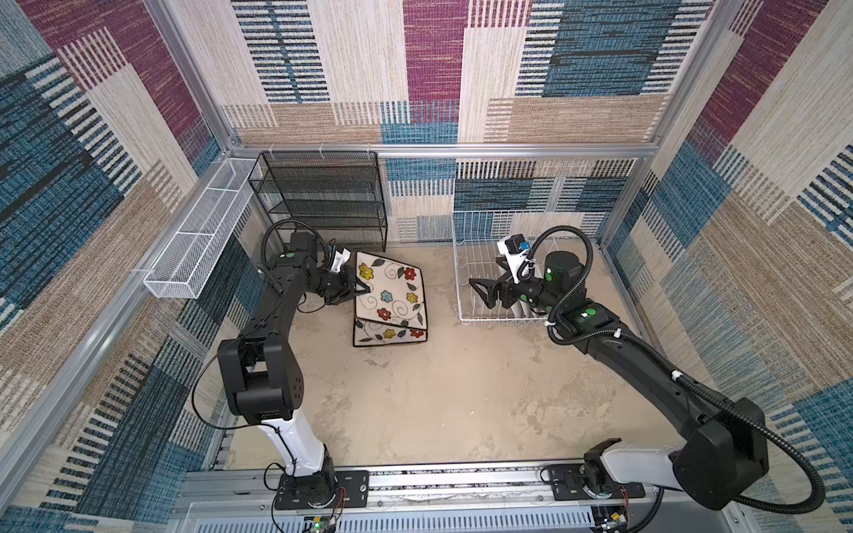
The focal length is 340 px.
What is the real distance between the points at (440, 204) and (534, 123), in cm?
37.9
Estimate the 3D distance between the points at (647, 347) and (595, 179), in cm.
72.9
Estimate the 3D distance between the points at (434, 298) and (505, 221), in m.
0.38
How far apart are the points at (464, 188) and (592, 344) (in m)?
0.69
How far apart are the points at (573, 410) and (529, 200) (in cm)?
66.5
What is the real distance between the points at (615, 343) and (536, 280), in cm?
19.1
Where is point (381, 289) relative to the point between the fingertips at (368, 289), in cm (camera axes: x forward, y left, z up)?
0.4, -3.4, 0.0
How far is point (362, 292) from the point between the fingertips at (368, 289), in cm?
4.0
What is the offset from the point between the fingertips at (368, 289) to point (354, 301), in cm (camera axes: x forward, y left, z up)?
-5.1, 2.5, -2.7
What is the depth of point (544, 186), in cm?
109.6
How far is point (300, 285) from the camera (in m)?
0.63
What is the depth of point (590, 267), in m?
0.57
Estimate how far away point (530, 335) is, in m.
0.99
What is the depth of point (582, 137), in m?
0.96
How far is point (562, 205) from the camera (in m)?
1.16
